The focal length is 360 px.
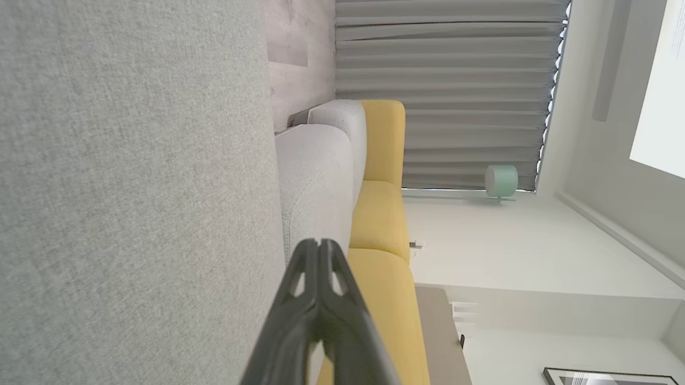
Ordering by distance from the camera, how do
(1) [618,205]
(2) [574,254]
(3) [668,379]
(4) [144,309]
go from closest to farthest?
1. (4) [144,309]
2. (3) [668,379]
3. (2) [574,254]
4. (1) [618,205]

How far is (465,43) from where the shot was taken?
132.77 inches

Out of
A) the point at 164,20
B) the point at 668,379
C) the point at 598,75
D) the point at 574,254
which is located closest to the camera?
the point at 164,20

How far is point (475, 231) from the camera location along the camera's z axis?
2732mm

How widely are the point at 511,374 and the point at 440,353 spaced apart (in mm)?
520

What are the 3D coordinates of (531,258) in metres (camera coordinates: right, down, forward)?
(1.214, 0.427, 2.331)

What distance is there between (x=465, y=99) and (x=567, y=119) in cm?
93.6

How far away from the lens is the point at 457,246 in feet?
8.131

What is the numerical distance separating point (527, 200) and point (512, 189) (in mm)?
429

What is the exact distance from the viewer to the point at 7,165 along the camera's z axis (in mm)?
102

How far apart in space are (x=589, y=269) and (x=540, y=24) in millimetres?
2224

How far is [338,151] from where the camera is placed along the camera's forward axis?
124.7cm

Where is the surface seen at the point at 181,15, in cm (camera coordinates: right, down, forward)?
(-9.2, -10.1, 20.1)

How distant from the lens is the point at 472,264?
88.02 inches

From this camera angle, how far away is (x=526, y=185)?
3.699 meters

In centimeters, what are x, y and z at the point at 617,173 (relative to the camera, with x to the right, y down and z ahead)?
(214.5, -14.7, 288.2)

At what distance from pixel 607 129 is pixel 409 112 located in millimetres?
1635

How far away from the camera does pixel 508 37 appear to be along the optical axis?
3.325m

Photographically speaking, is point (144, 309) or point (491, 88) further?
point (491, 88)

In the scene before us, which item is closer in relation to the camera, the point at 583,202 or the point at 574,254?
the point at 574,254

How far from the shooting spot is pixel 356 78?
3533 mm

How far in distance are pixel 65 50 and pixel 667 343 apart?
2.800 meters

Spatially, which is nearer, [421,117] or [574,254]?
[574,254]
